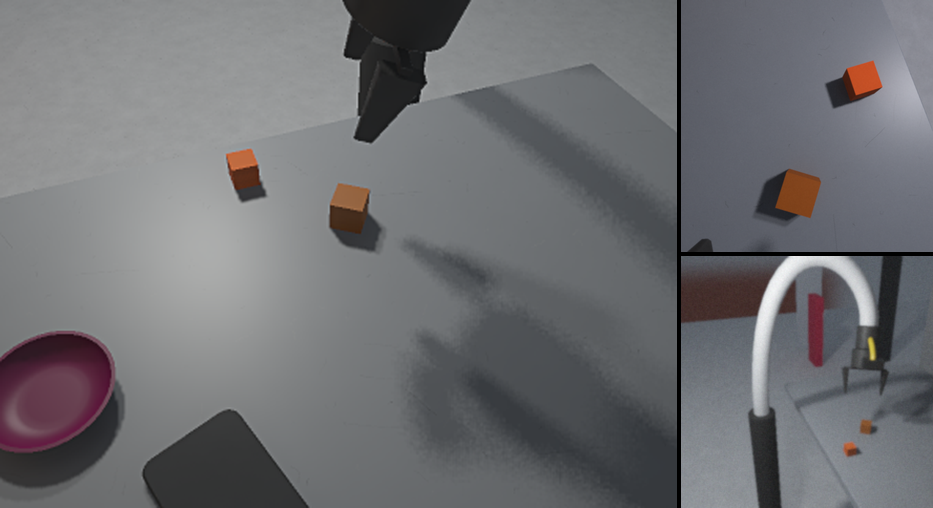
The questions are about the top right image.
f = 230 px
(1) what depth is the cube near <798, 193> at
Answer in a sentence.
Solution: The camera is separated from the cube near <798, 193> by 19.4 cm.
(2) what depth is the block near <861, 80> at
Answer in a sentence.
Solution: The camera is separated from the block near <861, 80> by 21.1 cm.
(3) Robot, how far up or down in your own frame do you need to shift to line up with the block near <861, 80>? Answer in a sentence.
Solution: To bring the jaws onto the block near <861, 80> vertically in the wrist view, the gripper should travel 6.6 cm up.
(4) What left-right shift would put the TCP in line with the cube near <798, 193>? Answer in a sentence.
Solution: To line the gripper up with the cube near <798, 193>, it needs to move 2.3 cm to the left.
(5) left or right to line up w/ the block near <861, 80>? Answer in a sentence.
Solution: Relative to the end effector, the block near <861, 80> falls on the right.
